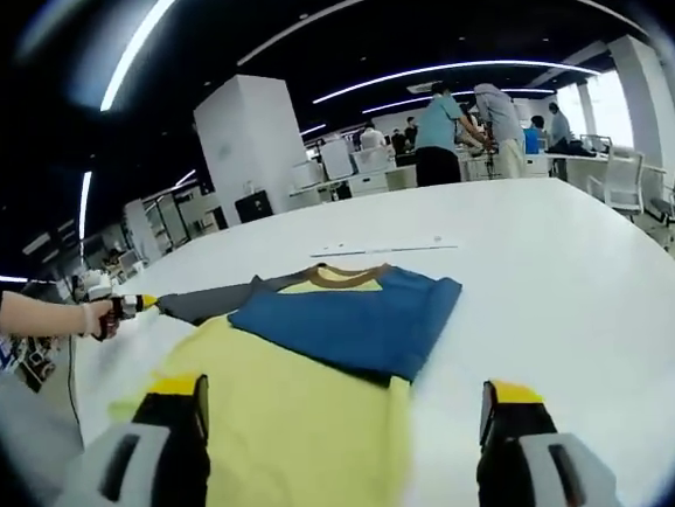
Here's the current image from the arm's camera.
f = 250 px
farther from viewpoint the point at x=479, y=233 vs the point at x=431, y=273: point at x=479, y=233
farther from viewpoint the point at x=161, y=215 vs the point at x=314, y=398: point at x=161, y=215
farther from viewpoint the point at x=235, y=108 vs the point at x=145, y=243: point at x=145, y=243
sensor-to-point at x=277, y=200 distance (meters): 2.82
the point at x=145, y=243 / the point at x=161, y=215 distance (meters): 0.81
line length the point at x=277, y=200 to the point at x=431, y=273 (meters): 2.72
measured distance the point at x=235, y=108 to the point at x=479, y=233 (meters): 3.07
